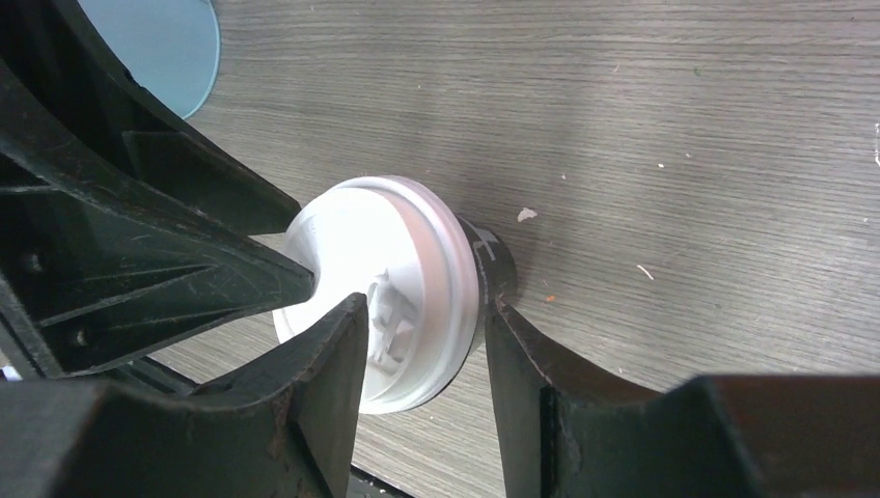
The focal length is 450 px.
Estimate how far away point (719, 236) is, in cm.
20.1
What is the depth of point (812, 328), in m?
0.190
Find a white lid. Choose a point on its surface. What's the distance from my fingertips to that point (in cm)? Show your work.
Where the fingertips would meet: at (425, 309), depth ≈ 14.9 cm
White lid: at (374, 236), depth ≈ 15.4 cm
Ahead = object depth − fingertip depth = 15.4 − 14.9 = 0.5 cm
Right of the fingertips ≈ -1.8 cm
Down from the fingertips ≈ -2.4 cm
Straight-line distance = √(ahead² + right² + down²) = √(0.5² + (-1.8)² + (-2.4)²) = 3.0 cm
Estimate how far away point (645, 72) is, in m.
0.209
